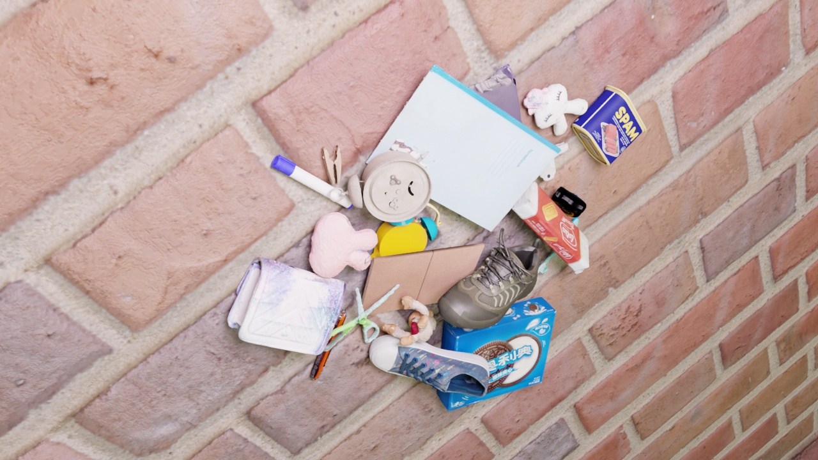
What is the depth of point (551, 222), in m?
1.052
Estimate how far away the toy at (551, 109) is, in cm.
98.2
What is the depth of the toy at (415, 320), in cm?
105.4
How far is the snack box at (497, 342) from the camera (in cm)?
120.2
